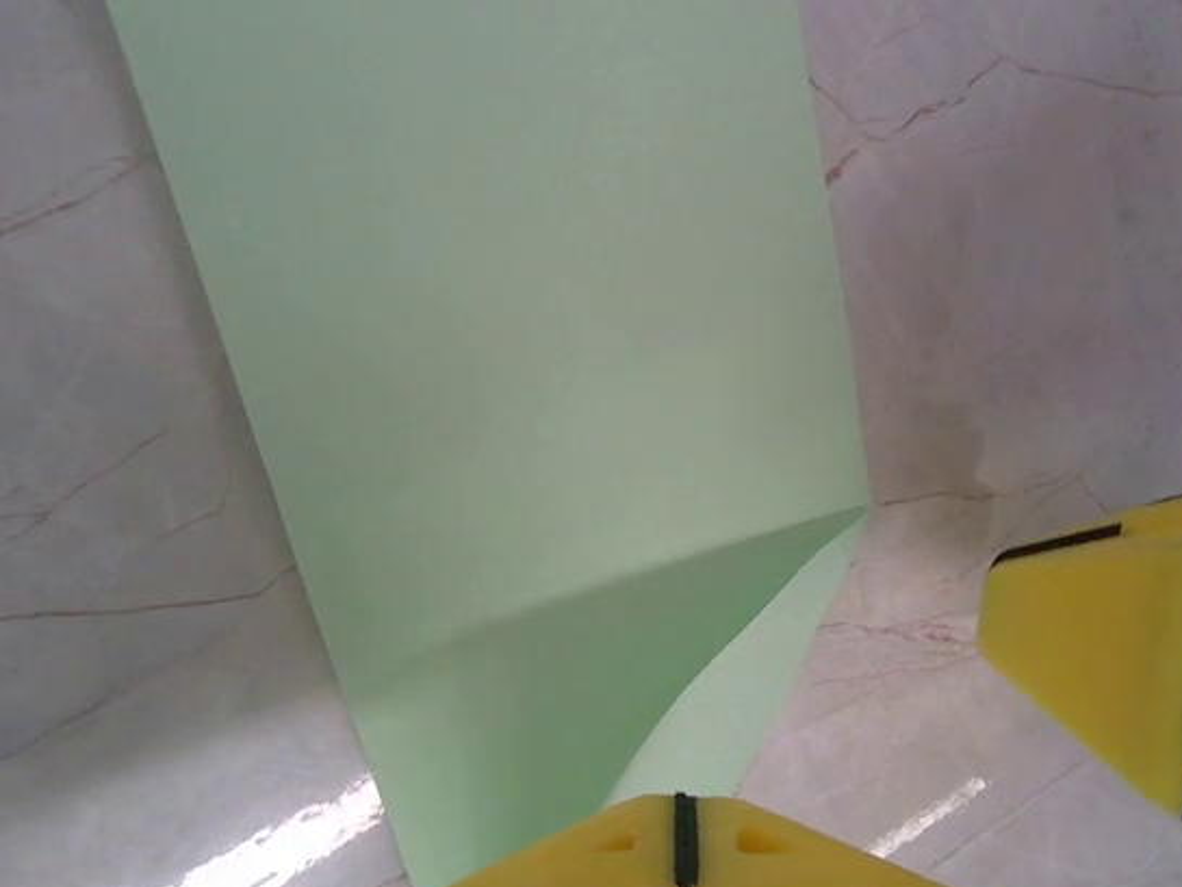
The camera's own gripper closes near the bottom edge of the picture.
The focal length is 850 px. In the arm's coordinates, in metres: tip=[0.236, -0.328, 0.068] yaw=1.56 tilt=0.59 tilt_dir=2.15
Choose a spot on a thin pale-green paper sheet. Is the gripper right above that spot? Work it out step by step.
Thin pale-green paper sheet: pixel (512, 248)
Where the gripper would land: (536, 707)
Gap right in the image ≈ -0.003 m
Gap up in the image ≈ 0.070 m
Image right, in the arm's axes = (cos(yaw), sin(yaw)) = (cos(1.56), sin(1.56)) = (0.011, 1.000)
Image up, in the arm's axes = (-sin(yaw), cos(yaw)) = (-1.000, 0.011)
Move = gap right * image right + gap up * image up = -0.003 * (0.011, 1.000) + 0.070 * (-1.000, 0.011) = (-0.070, -0.002) m
New position = tip + move = (0.236, -0.328) + (-0.070, -0.002) = (0.166, -0.330) m
Distance to move = sqrt((-0.070)^2 + (-0.002)^2) = 0.070 m
Lined up (within 0.02 m)? 0.070 >= 0.02, so no
